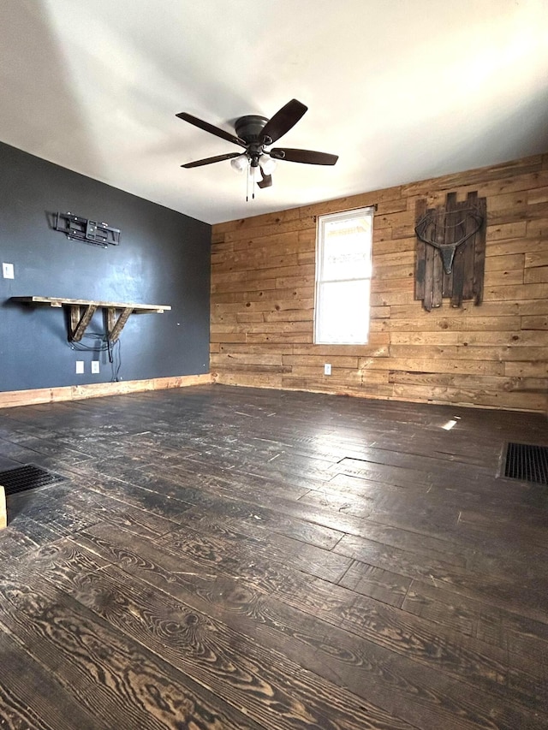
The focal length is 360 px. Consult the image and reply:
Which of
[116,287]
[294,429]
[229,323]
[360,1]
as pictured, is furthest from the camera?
[229,323]

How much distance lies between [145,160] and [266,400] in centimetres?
262

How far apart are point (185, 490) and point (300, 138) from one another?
2.90 metres

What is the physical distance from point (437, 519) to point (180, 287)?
174 inches

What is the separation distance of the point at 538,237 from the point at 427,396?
1790mm

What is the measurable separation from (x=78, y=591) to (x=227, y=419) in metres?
2.02

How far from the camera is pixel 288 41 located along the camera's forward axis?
2.02m

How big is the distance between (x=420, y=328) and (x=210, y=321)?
301 cm

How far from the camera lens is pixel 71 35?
6.54 feet

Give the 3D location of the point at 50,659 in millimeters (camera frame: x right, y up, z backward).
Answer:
(-435, -575, -704)

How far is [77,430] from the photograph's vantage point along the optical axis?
8.06 feet

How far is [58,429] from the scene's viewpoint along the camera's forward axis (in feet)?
8.18

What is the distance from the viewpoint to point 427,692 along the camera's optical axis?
0.65 metres

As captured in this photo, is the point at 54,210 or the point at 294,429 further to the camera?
the point at 54,210

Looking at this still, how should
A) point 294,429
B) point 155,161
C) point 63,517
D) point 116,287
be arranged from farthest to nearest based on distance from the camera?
point 116,287, point 155,161, point 294,429, point 63,517

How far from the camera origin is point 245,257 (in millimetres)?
5078

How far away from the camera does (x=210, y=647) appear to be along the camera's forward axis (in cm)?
73

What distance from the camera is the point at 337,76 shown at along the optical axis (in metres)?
2.29

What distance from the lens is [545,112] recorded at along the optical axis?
262cm

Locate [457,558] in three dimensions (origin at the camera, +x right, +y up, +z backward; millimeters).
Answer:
(546, -576, -1072)

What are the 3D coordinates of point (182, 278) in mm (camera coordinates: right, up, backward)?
(-1263, 1198, -4992)

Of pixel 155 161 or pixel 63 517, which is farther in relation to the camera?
pixel 155 161

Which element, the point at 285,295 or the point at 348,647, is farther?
the point at 285,295
